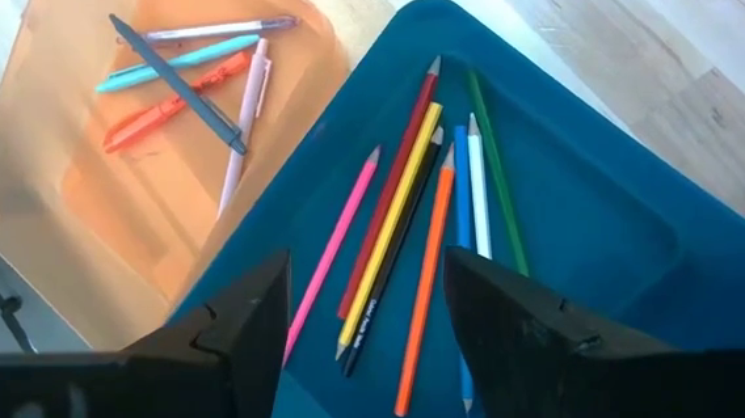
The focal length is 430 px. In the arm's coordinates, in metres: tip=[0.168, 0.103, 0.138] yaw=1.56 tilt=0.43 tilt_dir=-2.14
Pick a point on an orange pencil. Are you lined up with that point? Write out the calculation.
Orange pencil: at (446, 174)
Going straight down, the gripper lands at: (436, 189)
Offset right in the picture ≈ 0.006 m
Offset up in the picture ≈ 0.008 m
Picture right, in the arm's axes = (cos(yaw), sin(yaw)) = (cos(1.56), sin(1.56)) = (0.011, 1.000)
Picture up, in the arm's axes = (-sin(yaw), cos(yaw)) = (-1.000, 0.011)
Move = offset right × picture right + offset up × picture up = 0.006 × (0.011, 1.000) + 0.008 × (-1.000, 0.011) = (-0.008, 0.006) m
New position = tip + move = (0.168, 0.103) + (-0.008, 0.006) = (0.160, 0.109) m
Distance to move = √((-0.008)² + 0.006²) = 0.010 m
Lined up (within 0.02 m)? 0.010 < 0.02, so yes
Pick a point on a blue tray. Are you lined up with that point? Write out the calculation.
Blue tray: at (635, 244)
Going straight down, the gripper lands at: (436, 189)
Offset right in the picture ≈ 0.102 m
Offset up in the picture ≈ -0.024 m
Picture right, in the arm's axes = (cos(yaw), sin(yaw)) = (cos(1.56), sin(1.56)) = (0.011, 1.000)
Picture up, in the arm's axes = (-sin(yaw), cos(yaw)) = (-1.000, 0.011)
Move = offset right × picture right + offset up × picture up = 0.102 × (0.011, 1.000) + (-0.024) × (-1.000, 0.011) = (0.025, 0.102) m
New position = tip + move = (0.168, 0.103) + (0.025, 0.102) = (0.193, 0.205) m
Distance to move = √(0.025² + 0.102²) = 0.105 m
Lined up (within 0.02 m)? 0.105 ≥ 0.02, so no
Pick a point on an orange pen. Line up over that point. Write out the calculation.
Orange pen: at (143, 121)
Going straight down, the gripper lands at: (436, 189)
Offset right in the picture ≈ -0.213 m
Offset up in the picture ≈ 0.040 m
Picture right, in the arm's axes = (cos(yaw), sin(yaw)) = (cos(1.56), sin(1.56)) = (0.011, 1.000)
Picture up, in the arm's axes = (-sin(yaw), cos(yaw)) = (-1.000, 0.011)
Move = offset right × picture right + offset up × picture up = -0.213 × (0.011, 1.000) + 0.040 × (-1.000, 0.011) = (-0.042, -0.213) m
New position = tip + move = (0.168, 0.103) + (-0.042, -0.213) = (0.126, -0.110) m
Distance to move = √((-0.042)² + (-0.213)²) = 0.217 m
Lined up before moving (within 0.02 m)? 0.217 ≥ 0.02, so no
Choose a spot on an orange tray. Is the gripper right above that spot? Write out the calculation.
Orange tray: at (93, 218)
Going straight down, the gripper lands at: (436, 189)
Offset right in the picture ≈ -0.276 m
Offset up in the picture ≈ -0.040 m
Picture right, in the arm's axes = (cos(yaw), sin(yaw)) = (cos(1.56), sin(1.56)) = (0.011, 1.000)
Picture up, in the arm's axes = (-sin(yaw), cos(yaw)) = (-1.000, 0.011)
Move = offset right × picture right + offset up × picture up = -0.276 × (0.011, 1.000) + (-0.040) × (-1.000, 0.011) = (0.037, -0.276) m
New position = tip + move = (0.168, 0.103) + (0.037, -0.276) = (0.205, -0.173) m
Distance to move = √(0.037² + (-0.276)²) = 0.278 m
Lined up (within 0.02 m)? 0.278 ≥ 0.02, so no
